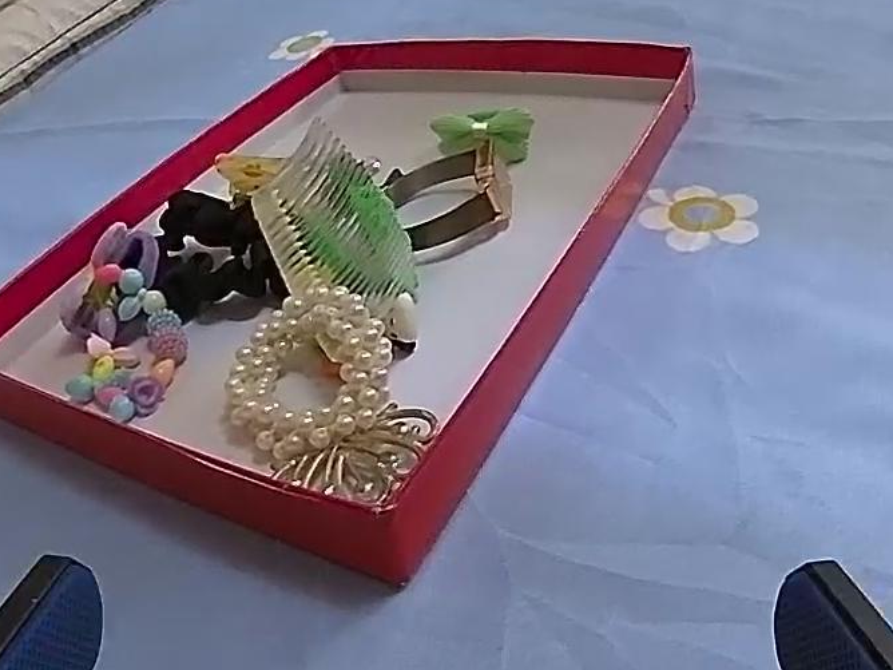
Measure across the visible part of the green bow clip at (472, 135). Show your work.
True span ≈ 4.1 cm
Endpoints: (437, 135), (530, 135)
Apparent span = 530 - 437 = 93 px
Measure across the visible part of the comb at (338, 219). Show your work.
True span ≈ 4.7 cm
Endpoints: (271, 251), (389, 196)
Apparent span = sqrt((389 - 271)^2 + (251 - 196)^2) = 130 px
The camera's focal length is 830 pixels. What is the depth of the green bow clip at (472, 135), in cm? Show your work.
Distance = focal length * true span / apparent span = 830 * 4.1 / 93 = 36.6 cm
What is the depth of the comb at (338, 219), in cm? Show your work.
Distance = focal length * true span / apparent span = 830 * 4.7 / 130 = 30.0 cm
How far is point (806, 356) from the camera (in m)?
0.230
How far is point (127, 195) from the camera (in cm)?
35.1
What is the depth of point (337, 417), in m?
0.229
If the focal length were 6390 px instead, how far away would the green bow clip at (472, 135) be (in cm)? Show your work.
Distance = focal length * true span / apparent span = 6390 * 4.1 / 93 = 281.7 cm
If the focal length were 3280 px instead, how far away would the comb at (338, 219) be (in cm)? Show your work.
Distance = focal length * true span / apparent span = 3280 * 4.7 / 130 = 118.6 cm
